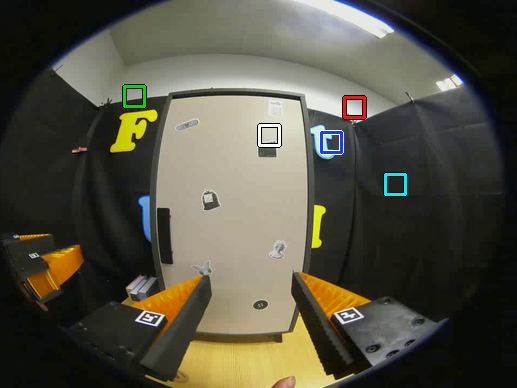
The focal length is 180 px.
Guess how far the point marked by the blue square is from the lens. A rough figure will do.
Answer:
95 centimetres
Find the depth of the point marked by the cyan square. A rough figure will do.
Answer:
63 centimetres
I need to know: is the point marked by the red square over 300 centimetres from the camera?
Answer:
no
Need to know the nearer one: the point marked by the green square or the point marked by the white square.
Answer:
the point marked by the white square
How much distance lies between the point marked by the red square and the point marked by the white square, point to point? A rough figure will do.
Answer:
156 centimetres
